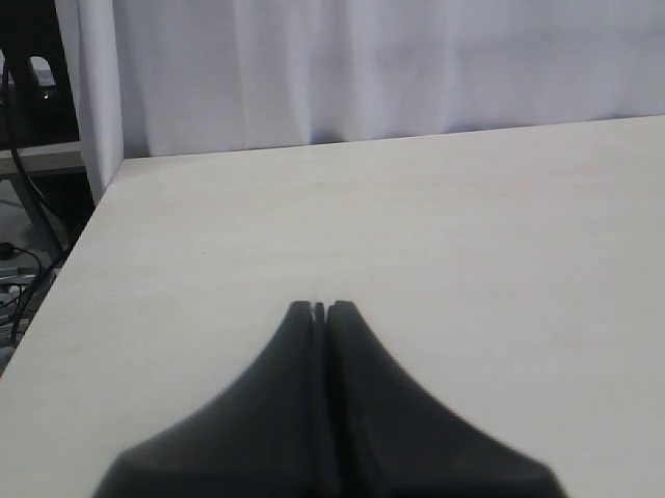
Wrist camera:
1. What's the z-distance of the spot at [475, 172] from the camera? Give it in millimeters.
Somewhere near 597 millimeters.
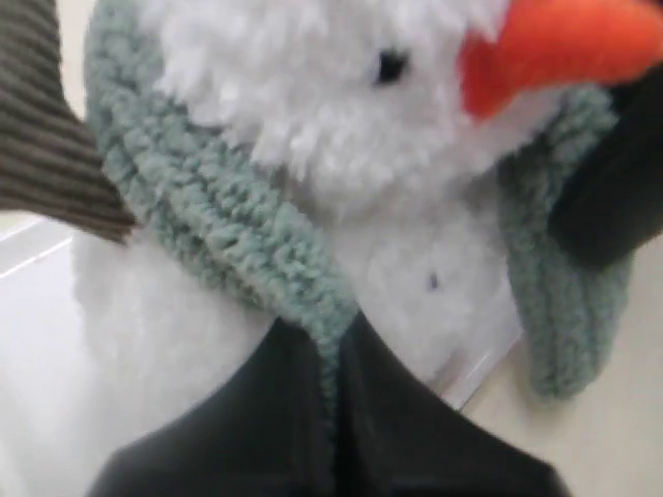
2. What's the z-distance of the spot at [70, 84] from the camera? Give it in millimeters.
Somewhere near 333 millimeters.
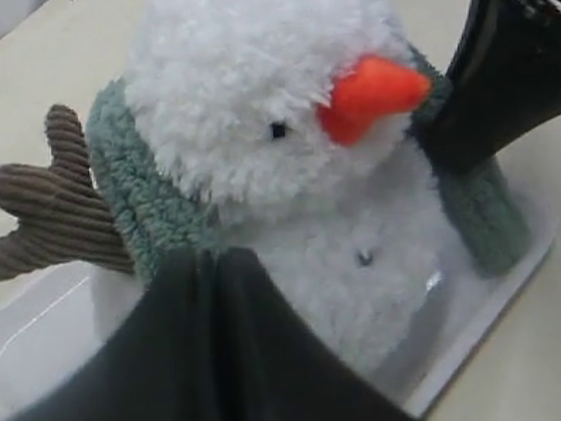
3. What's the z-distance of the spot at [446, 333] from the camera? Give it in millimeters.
Somewhere near 332 millimeters.
